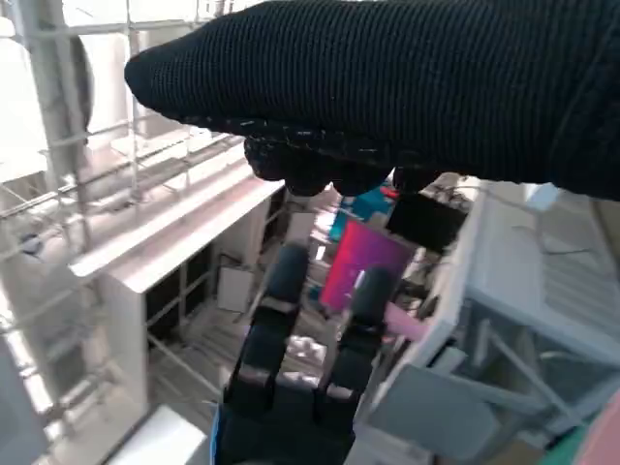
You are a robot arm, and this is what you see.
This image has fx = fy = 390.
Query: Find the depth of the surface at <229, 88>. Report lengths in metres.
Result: 0.070 m
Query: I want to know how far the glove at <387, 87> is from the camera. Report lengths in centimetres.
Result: 6.1 cm
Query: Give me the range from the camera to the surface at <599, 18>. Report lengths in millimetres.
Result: 48 mm
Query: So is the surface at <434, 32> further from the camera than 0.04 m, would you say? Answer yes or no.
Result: Yes
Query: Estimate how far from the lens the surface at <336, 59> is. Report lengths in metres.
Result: 0.062 m
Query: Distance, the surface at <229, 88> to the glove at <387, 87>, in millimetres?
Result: 28 mm
